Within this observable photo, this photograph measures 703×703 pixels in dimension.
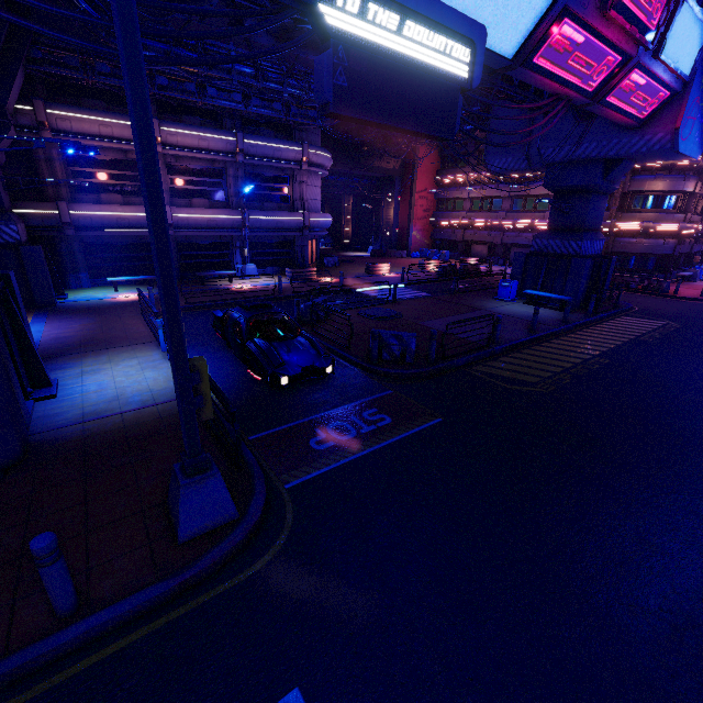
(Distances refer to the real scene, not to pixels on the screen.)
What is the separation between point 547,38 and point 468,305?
11576 mm

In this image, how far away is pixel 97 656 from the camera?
149 inches

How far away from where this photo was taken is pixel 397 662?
3.80 m

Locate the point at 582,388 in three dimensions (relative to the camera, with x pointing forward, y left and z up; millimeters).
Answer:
(10352, -6809, -1084)

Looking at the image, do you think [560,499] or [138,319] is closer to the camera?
[560,499]

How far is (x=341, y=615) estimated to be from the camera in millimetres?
4234

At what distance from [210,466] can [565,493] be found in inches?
238

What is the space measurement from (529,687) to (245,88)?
71.6ft

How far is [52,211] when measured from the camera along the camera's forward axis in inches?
738

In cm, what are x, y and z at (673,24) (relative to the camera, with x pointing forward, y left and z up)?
(1120, -1028, 1042)

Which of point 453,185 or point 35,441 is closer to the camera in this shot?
point 35,441

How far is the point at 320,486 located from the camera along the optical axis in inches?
247

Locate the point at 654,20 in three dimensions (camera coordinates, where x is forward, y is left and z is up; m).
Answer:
(10.55, -9.09, 9.94)

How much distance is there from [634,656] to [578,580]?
88 cm

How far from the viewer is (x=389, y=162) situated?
40.5 m

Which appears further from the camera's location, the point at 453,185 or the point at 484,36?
the point at 453,185

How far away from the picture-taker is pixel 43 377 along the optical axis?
870 cm

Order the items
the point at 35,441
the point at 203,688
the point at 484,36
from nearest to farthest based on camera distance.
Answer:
the point at 203,688
the point at 484,36
the point at 35,441

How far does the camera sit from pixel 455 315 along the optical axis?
56.4ft

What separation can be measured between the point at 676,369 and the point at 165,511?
15.4 metres

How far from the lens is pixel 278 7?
6.34 metres

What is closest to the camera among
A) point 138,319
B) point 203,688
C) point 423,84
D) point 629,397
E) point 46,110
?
point 203,688

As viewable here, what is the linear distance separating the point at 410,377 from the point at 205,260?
20146mm
